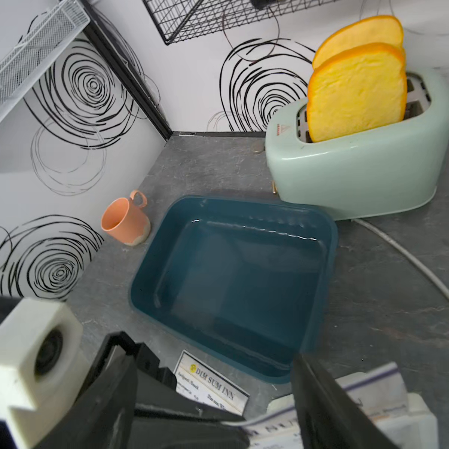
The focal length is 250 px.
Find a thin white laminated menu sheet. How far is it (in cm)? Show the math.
Location: (202, 385)
Opposite edges: (175, 367), (243, 411)
Span in the image = √((243 - 175)² + (411 - 367)²) = 81 px
Physical span ≈ 13.4 cm
Depth = focal length · physical span / span in the image = 250 · 13.4 / 81 = 41.4 cm
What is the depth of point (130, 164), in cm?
82.5
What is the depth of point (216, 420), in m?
0.14
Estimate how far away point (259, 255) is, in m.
0.47
